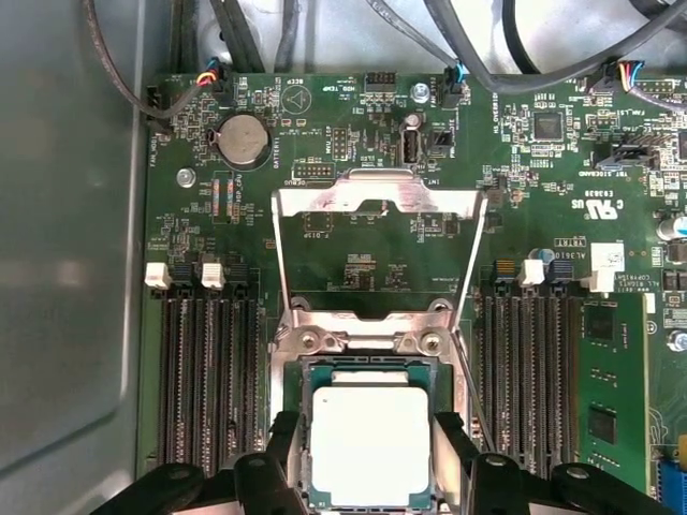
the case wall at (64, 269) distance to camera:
12.7 centimeters
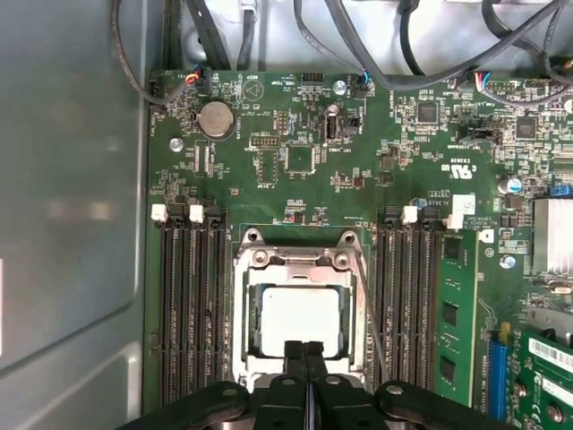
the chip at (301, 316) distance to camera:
19.8 centimeters
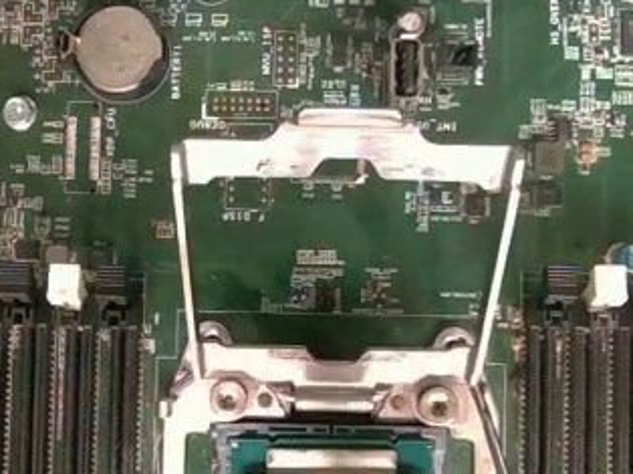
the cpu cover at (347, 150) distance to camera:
14.2 centimeters
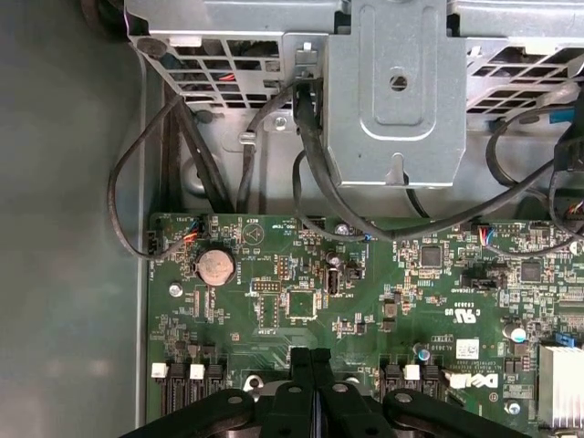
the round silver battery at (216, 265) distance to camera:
20.2 centimeters
